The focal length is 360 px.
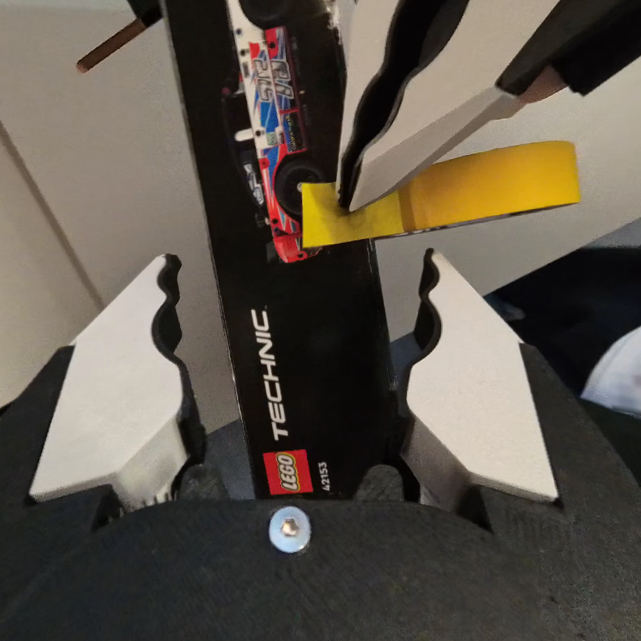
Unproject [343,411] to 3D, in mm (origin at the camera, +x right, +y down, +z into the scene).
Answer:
(9, 38, 161)

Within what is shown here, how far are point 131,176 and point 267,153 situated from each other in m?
0.484

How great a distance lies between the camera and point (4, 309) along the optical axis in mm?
601

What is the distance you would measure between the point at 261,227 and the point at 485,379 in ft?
0.336

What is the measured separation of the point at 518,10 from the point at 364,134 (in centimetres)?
5.3

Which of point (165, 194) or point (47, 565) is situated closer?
point (47, 565)

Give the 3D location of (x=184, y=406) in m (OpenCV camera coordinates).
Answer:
(-0.028, 0.017, 0.073)

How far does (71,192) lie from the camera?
0.518 meters

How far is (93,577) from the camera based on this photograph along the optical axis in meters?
0.048

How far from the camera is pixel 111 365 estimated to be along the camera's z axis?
8.0 centimetres

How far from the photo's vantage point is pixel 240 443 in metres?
1.427

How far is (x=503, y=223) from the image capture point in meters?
0.501

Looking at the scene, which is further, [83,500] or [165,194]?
[165,194]

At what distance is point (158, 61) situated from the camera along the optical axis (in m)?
0.472

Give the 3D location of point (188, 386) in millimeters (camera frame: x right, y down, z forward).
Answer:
(-29, 14, 77)

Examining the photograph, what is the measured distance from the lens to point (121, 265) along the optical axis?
53.8cm

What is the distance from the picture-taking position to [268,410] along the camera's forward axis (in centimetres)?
16.2

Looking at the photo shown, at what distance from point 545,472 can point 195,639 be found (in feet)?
0.190

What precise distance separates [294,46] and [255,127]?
0.035m

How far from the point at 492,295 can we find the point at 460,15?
1011 millimetres
